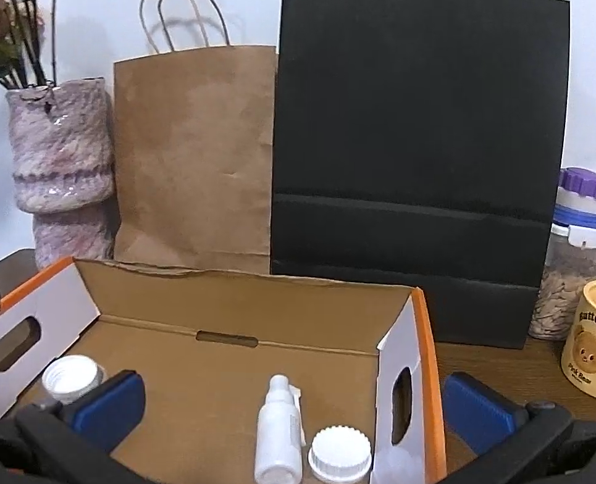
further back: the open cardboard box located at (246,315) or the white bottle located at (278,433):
the open cardboard box
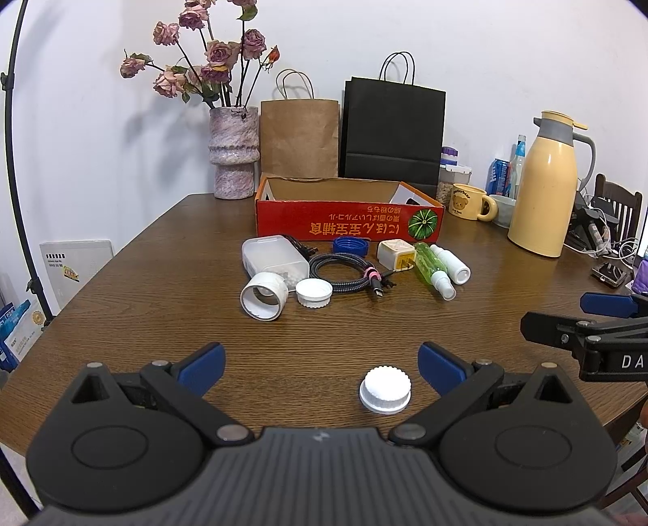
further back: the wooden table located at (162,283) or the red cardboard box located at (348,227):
the red cardboard box
